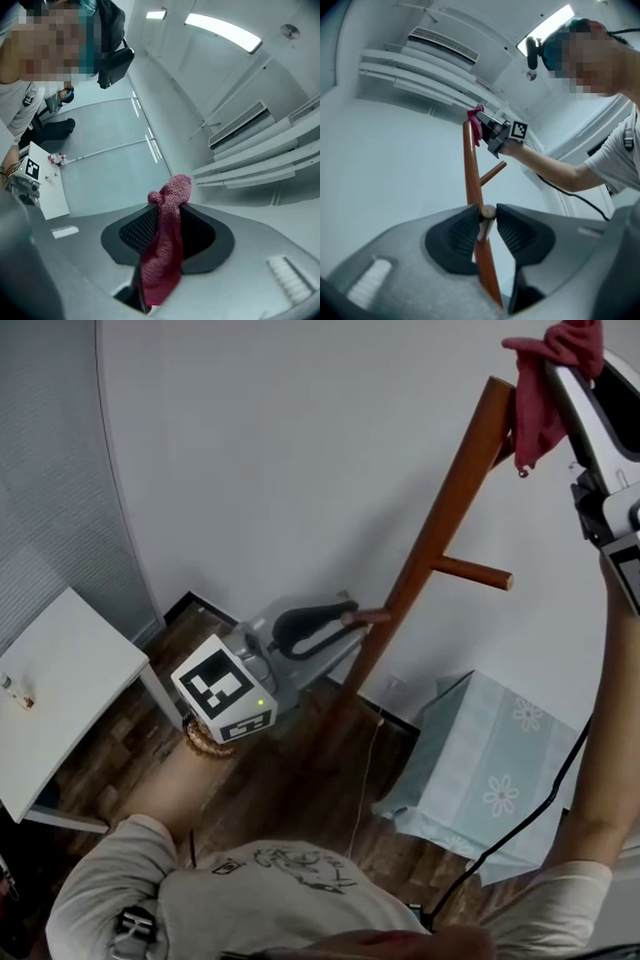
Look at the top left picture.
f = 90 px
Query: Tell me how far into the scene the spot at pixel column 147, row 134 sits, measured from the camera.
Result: 1.64 m
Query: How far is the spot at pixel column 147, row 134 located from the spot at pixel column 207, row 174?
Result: 1.22 m
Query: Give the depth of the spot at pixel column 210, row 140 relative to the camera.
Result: 1.23 m
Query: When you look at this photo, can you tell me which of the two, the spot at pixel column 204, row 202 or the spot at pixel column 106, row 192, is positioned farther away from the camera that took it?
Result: the spot at pixel column 204, row 202
